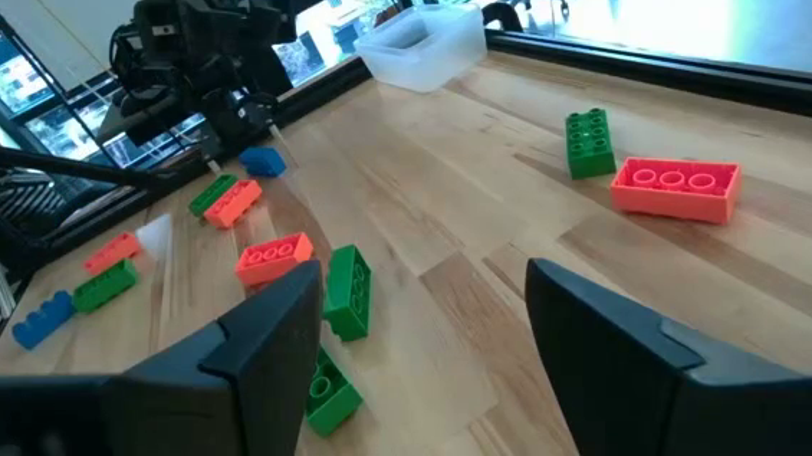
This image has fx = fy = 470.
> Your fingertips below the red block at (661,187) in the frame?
yes
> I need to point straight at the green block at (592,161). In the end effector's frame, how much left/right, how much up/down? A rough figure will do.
right 144 mm; down 41 mm
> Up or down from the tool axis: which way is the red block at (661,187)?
down
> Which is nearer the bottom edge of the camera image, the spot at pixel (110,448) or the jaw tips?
the spot at pixel (110,448)
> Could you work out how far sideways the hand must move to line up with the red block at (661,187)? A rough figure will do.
right 160 mm
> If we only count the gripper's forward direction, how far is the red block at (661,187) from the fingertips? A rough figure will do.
175 mm
